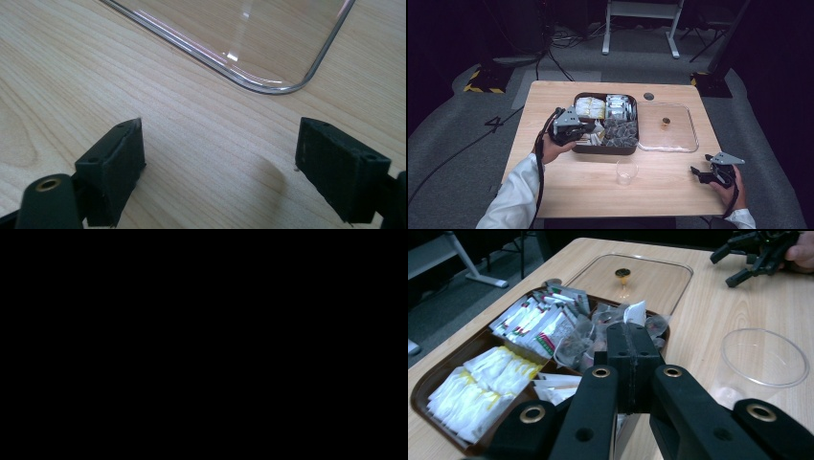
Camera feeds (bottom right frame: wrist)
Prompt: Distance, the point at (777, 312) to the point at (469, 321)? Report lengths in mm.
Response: 1832

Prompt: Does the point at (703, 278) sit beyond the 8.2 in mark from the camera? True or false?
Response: true

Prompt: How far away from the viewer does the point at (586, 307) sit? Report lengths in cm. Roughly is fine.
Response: 33

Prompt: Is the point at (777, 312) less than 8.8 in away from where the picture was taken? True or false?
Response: false

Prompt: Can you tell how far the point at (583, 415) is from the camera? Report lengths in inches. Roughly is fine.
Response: 2

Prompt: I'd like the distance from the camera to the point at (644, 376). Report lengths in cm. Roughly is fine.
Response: 9

